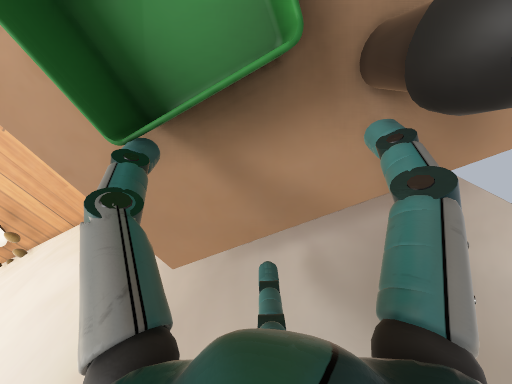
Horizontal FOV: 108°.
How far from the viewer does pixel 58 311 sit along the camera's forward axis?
18.62 inches

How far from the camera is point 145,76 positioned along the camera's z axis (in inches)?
5.12

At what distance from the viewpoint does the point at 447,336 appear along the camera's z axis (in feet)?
0.128

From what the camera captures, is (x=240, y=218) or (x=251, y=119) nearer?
(x=251, y=119)

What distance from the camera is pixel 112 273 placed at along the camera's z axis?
0.051m

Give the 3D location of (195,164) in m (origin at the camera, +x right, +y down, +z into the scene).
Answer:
(-0.055, -0.025, 0.170)

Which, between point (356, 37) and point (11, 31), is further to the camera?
point (356, 37)

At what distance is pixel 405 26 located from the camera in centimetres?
9.2

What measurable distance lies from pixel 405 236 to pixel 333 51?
0.129 meters

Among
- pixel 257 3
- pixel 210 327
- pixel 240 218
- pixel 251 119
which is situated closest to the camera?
pixel 257 3

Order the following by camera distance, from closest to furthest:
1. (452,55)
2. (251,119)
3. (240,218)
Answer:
(452,55) → (251,119) → (240,218)

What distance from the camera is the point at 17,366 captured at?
0.377 m

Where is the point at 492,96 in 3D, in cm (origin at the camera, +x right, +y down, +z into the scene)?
(8.3, -3.3, 6.5)

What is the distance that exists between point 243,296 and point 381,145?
25.6cm

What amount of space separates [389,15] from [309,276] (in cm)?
25.5

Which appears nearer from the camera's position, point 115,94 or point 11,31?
point 11,31

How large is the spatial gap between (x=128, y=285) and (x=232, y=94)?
0.134 m

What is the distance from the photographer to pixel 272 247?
1.019 feet

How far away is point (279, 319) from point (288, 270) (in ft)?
0.473

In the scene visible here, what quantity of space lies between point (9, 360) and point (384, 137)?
30.96 inches

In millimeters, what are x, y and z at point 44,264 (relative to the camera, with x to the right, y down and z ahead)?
(-995, 341, 874)

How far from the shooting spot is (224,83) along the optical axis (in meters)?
0.093

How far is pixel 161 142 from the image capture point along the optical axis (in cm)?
15.9
